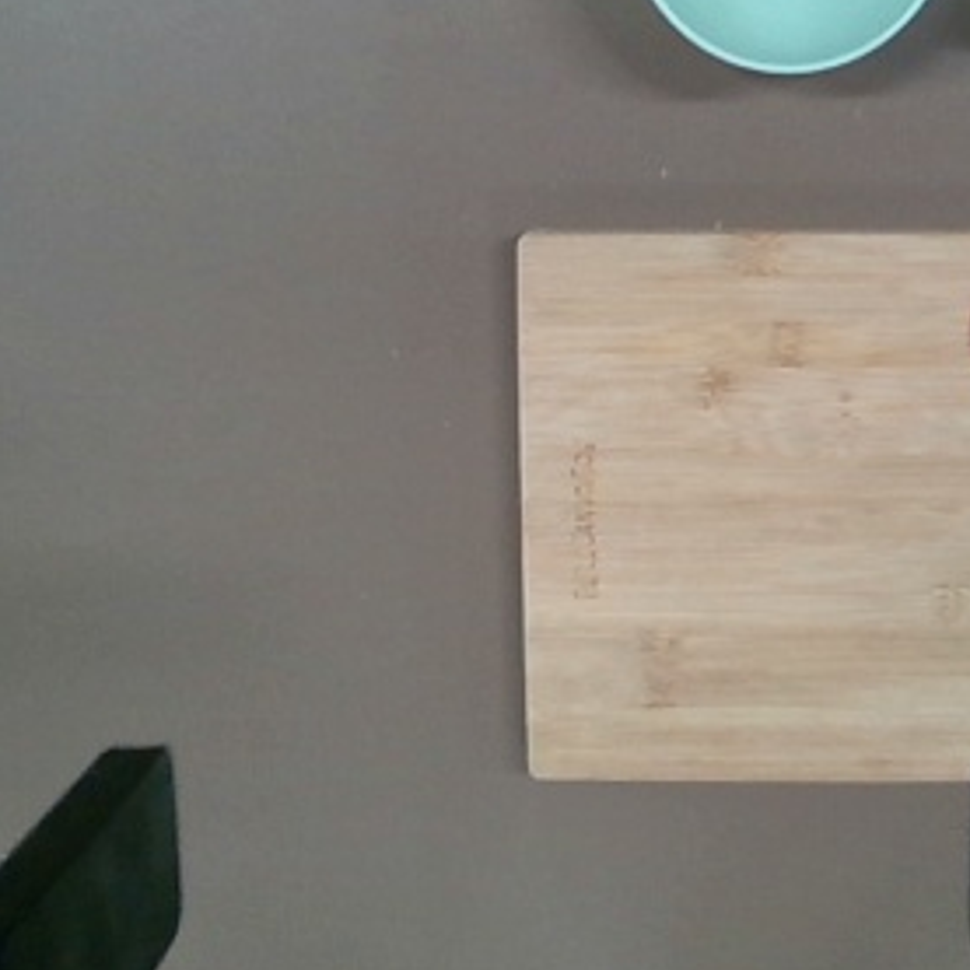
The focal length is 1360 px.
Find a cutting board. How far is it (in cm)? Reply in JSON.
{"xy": [803, 544], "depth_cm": 56.9}
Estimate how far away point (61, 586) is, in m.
0.591
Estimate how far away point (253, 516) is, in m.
0.585
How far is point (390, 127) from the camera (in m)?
0.559
